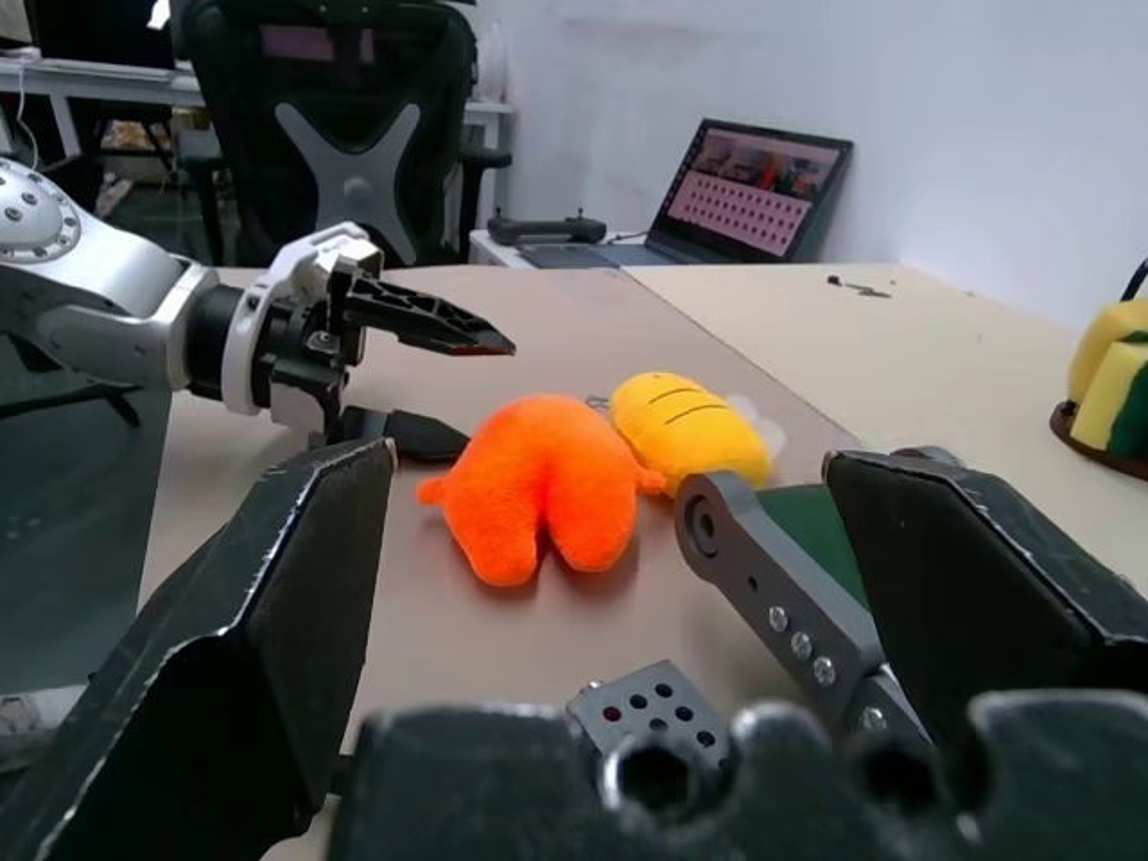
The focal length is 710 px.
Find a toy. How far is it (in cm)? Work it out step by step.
Position in the image: (547, 465)
Opposite edges: (473, 567), (612, 432)
Size in pixels = √((612 - 473)² + (567 - 432)²) = 194 px
Physical size ≈ 8.8 cm
Depth = focal length × physical size / size in pixels = 710 × 8.8 / 194 = 32.2 cm
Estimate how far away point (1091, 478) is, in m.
0.45
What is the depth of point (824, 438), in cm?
45.7
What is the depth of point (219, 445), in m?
0.36
